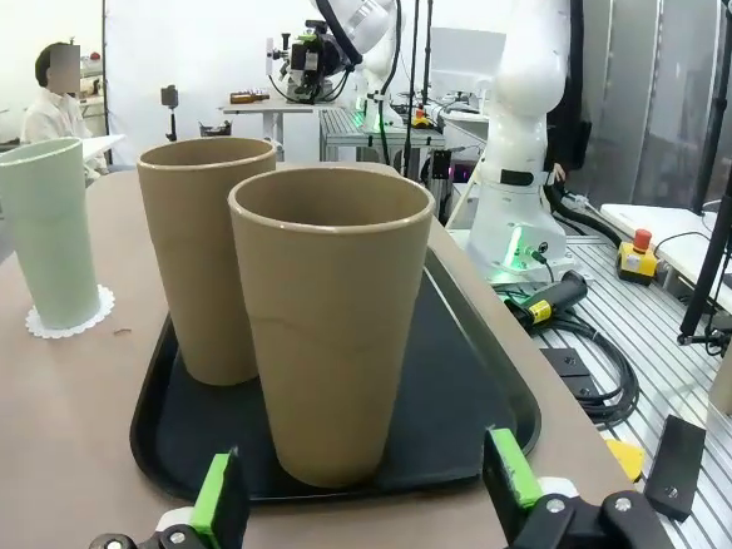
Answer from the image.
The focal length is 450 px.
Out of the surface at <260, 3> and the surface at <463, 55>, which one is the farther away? The surface at <260, 3>.
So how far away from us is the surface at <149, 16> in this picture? 7.9 feet.
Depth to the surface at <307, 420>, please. 0.6 feet.
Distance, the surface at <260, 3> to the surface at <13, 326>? 9.7 feet.
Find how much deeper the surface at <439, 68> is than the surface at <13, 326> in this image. 5.9 feet.
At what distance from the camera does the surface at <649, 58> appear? 8.0 feet.
